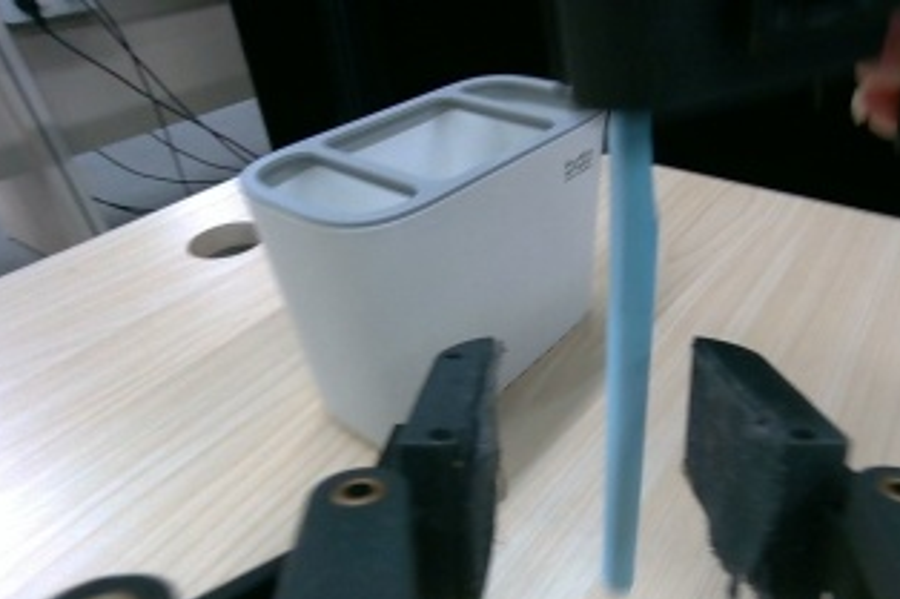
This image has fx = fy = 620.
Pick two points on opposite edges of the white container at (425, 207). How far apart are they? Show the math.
Physical size ≈ 13.6 cm
Opposite edges: (291, 310), (594, 197)
Apparent size = sqrt((594 - 291)^2 + (310 - 197)^2) = 323 px
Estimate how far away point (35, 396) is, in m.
0.295
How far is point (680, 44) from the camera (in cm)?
7.1
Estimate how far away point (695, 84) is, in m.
0.074
